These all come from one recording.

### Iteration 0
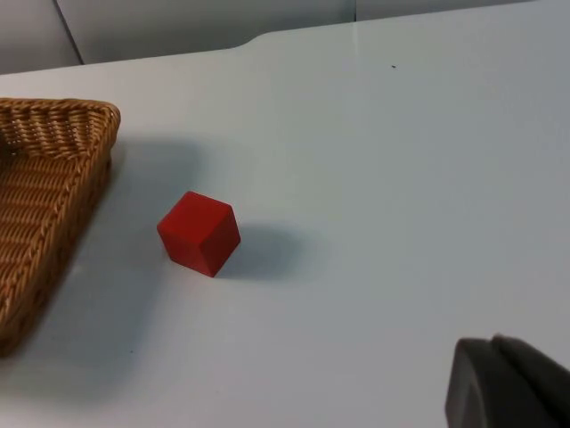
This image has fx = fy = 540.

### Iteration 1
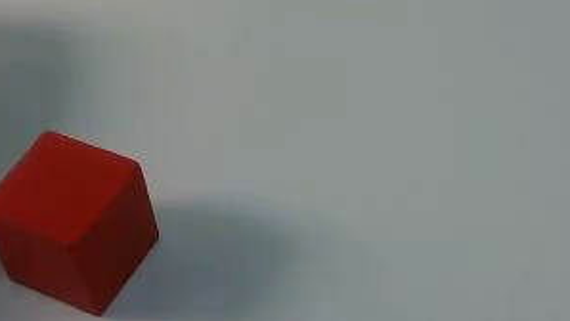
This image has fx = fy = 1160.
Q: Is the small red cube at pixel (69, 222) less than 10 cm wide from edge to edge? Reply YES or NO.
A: YES
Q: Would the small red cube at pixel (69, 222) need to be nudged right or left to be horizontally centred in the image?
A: right
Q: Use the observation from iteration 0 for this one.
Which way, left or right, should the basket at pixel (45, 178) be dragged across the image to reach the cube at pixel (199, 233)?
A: right
